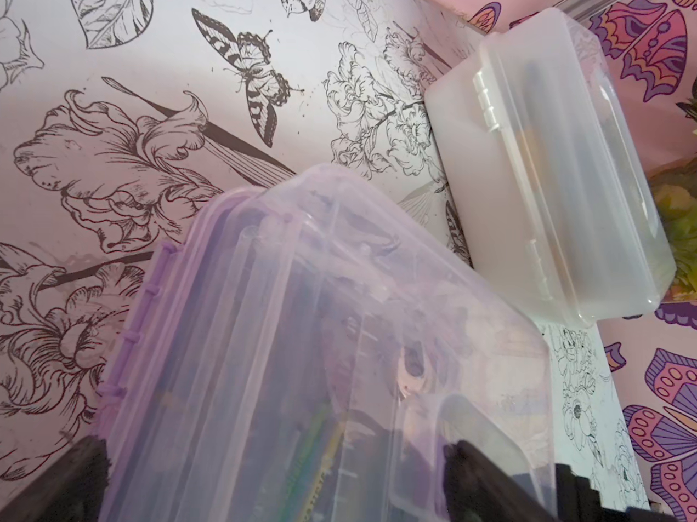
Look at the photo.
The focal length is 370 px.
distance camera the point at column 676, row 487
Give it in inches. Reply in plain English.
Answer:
Relative to the camera, the point at column 676, row 487 sits at a depth of 25.6 inches.
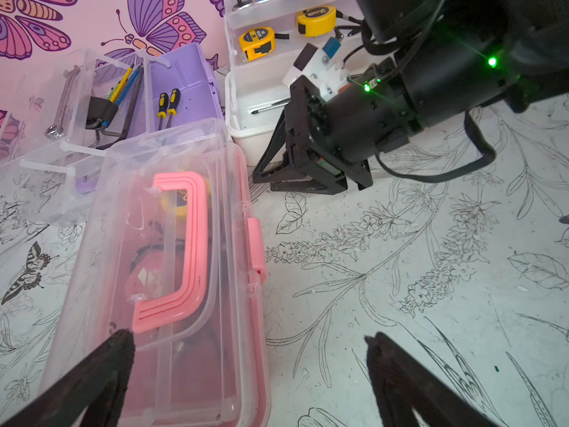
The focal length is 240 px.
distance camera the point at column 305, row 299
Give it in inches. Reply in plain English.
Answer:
Relative to the camera, the point at column 305, row 299 sits at a depth of 10.9 inches.
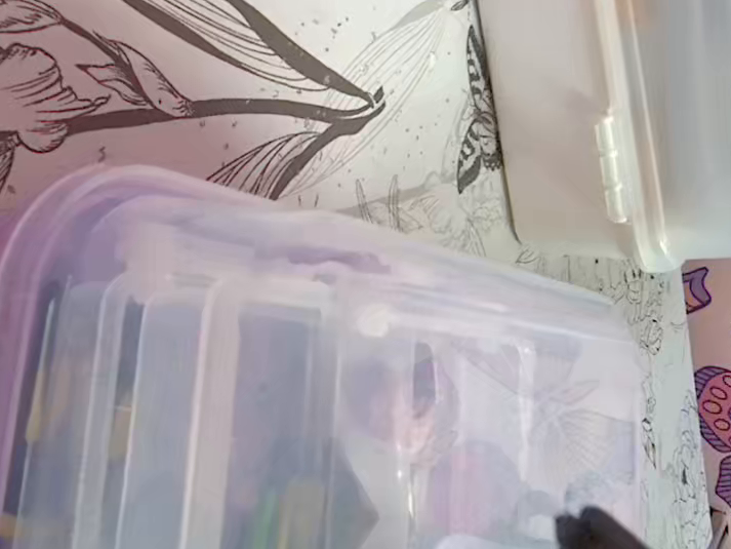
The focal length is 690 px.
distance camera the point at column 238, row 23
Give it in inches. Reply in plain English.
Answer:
Relative to the camera, the point at column 238, row 23 sits at a depth of 9.7 inches.
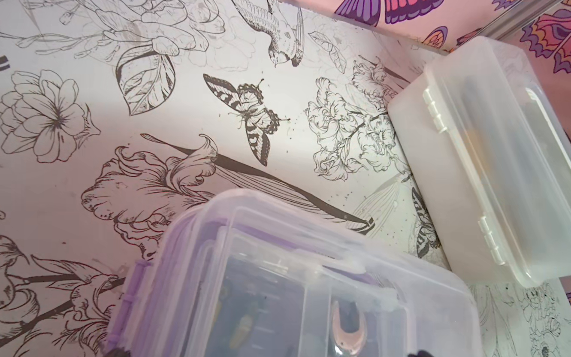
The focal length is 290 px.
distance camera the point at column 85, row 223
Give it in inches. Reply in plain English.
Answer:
Relative to the camera, the point at column 85, row 223 sits at a depth of 7.1 inches.
